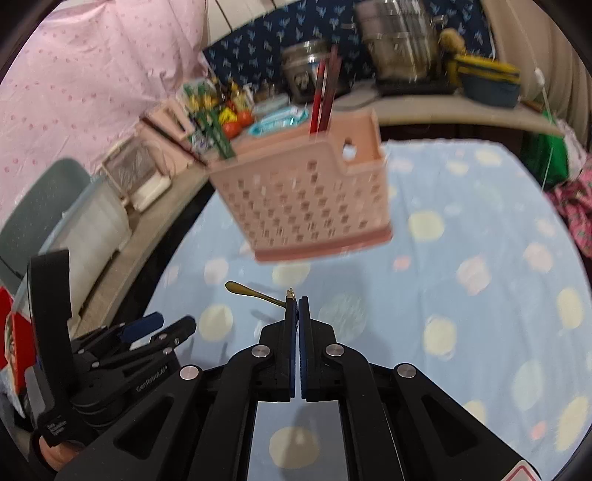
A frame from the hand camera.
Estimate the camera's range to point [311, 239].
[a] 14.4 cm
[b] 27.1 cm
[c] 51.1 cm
[b] 27.1 cm
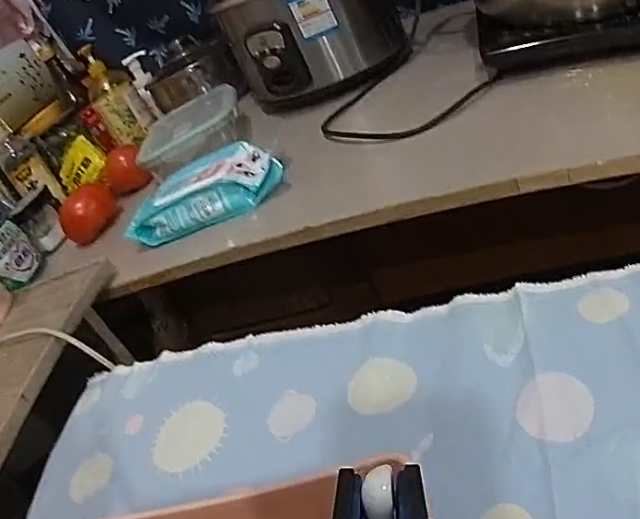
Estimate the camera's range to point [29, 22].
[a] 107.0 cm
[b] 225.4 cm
[a] 107.0 cm
